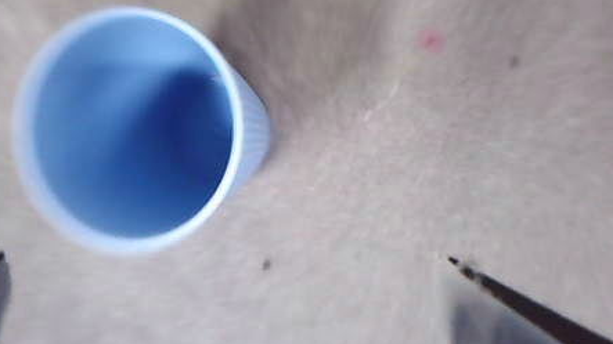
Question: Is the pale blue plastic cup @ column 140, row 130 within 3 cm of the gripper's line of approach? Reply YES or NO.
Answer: NO.

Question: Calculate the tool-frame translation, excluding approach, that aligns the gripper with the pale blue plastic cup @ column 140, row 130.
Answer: 4.6 cm to the left, then 2.5 cm down.

